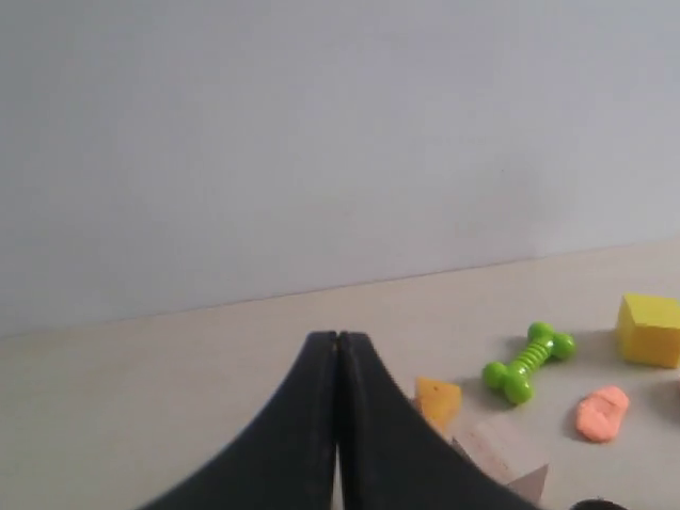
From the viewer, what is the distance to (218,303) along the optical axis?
0.776 meters

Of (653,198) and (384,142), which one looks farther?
(653,198)

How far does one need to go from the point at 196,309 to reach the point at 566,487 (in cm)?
51.1

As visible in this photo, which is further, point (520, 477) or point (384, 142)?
point (384, 142)

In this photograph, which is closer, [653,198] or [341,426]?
[341,426]

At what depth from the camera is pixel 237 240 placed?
2.385 feet

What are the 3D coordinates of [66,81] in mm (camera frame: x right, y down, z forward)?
(-302, -192, 576)

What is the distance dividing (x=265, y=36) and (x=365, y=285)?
0.384m

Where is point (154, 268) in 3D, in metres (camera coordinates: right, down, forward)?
(-0.254, 0.018, 0.721)

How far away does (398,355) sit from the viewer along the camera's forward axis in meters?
0.673

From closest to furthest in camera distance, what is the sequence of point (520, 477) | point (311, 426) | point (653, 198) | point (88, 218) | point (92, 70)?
point (311, 426) → point (520, 477) → point (92, 70) → point (88, 218) → point (653, 198)

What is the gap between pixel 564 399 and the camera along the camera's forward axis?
23.82 inches

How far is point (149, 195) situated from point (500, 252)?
0.529 metres

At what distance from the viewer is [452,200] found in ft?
2.520

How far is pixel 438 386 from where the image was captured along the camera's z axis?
581mm

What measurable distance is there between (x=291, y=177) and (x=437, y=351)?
0.965 ft

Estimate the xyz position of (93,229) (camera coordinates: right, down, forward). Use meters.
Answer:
(-0.314, -0.032, 0.672)

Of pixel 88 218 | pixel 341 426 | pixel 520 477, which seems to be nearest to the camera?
pixel 341 426

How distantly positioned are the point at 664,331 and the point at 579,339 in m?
0.096

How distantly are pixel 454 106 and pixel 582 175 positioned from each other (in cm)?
24.8

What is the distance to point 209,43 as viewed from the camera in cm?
58.6

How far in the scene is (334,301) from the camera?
77.4 centimetres

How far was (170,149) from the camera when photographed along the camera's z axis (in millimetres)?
640
